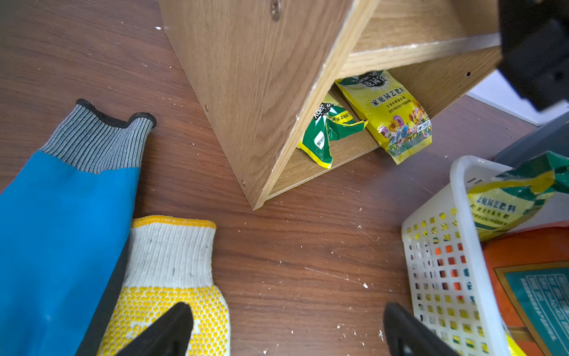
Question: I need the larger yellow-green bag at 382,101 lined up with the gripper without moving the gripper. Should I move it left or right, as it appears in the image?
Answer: left

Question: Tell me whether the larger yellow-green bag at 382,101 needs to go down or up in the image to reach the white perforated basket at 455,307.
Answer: down

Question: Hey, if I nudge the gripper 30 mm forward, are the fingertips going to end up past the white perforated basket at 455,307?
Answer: No.

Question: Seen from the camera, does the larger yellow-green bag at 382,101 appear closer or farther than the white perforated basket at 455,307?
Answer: farther

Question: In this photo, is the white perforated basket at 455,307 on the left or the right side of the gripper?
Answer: right

